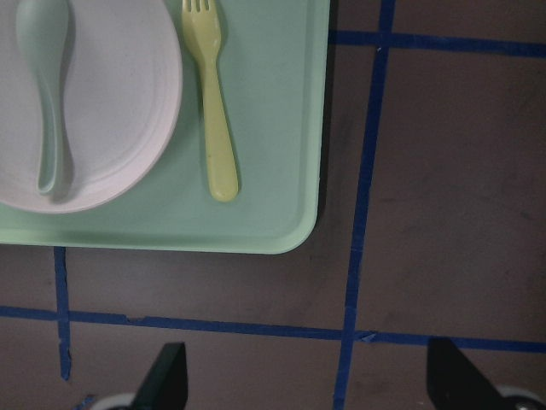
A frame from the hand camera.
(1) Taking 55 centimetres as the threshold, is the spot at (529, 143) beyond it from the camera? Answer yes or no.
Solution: No.
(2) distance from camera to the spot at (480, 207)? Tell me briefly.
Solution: I'd estimate 30.8 centimetres.
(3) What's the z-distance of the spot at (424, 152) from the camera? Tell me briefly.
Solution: Roughly 29.9 centimetres.
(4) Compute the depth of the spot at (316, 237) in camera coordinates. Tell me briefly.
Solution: I'd say 31.7 centimetres.
